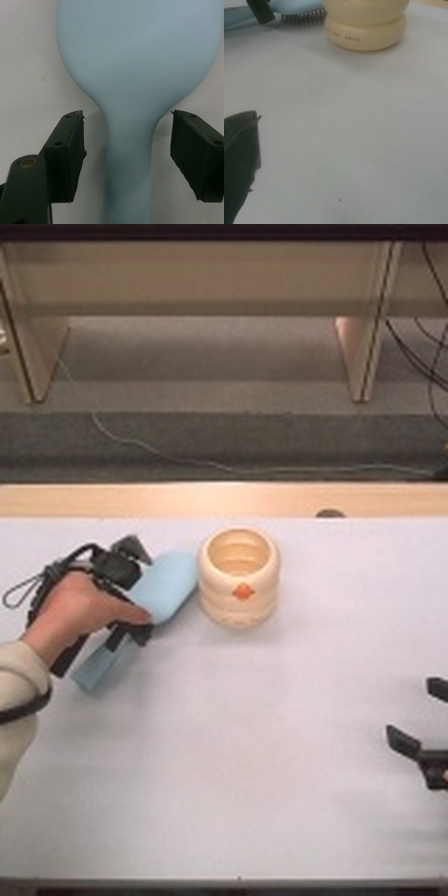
- So how far away from us is the container located at (367, 3) in this picture? Use mm. Number only.
= 278
- depth from camera for pixel (228, 13)
Use mm. Number only.
= 368
- I'd like the distance from the camera to the brush located at (228, 18). Use mm. Number only.
= 369
- Depth reading at pixel (261, 192)? Use mm. Number only.
= 181
- Under 110 mm from the camera, pixel (264, 127)? (Y/N)
= N
- What's the distance from my viewpoint to pixel (392, 58)? Use mm. Number only.
= 307
- Checking: how far is pixel (379, 110) from my camera right now? Use mm. Number only.
= 239
- Camera-to-pixel (378, 36) range? Use mm. Number only.
= 300
